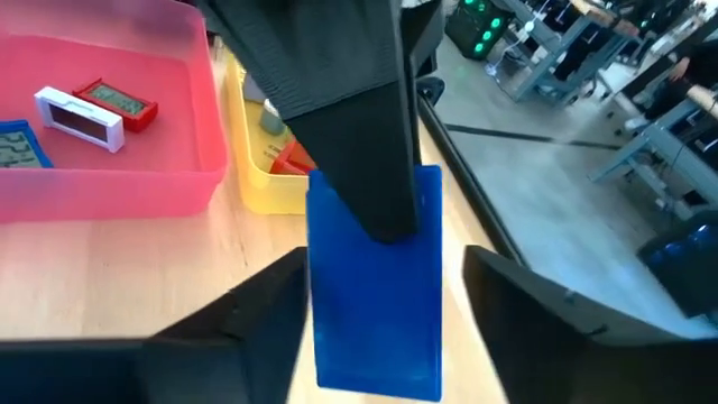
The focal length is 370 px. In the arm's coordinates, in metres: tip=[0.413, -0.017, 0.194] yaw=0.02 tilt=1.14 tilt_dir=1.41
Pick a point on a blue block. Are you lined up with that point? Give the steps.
Blue block: pixel (376, 303)
Going straight down, the gripper lands at: (392, 263)
Gap right in the picture ~ -0.006 m
Gap up in the picture ~ -0.016 m
Picture right, in the arm's axes = (cos(yaw), sin(yaw)) = (cos(0.02), sin(0.02)) = (1.000, 0.020)
Picture up, in the arm's axes = (-sin(yaw), cos(yaw)) = (-0.020, 1.000)
Move = gap right * picture right + gap up * picture up = -0.006 * (1.000, 0.020) + (-0.016) * (-0.020, 1.000) = (-0.006, -0.016) m
Goal = tip + move = (0.413, -0.017) + (-0.006, -0.016) = (0.407, -0.033) m
Distance to move = sqrt((-0.006)**2 + (-0.016)**2) = 0.017 m
Lined up (within 0.02 m)? 0.017 < 0.02, so yes
